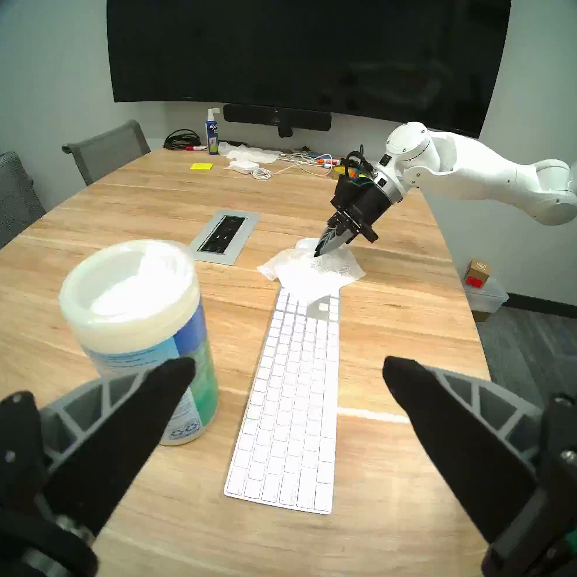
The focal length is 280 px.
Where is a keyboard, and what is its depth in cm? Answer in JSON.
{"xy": [282, 465], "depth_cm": 29.7}
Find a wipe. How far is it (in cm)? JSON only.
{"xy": [310, 277], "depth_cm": 56.0}
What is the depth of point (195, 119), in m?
1.298
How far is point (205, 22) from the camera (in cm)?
92.1
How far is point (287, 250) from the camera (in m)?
0.625
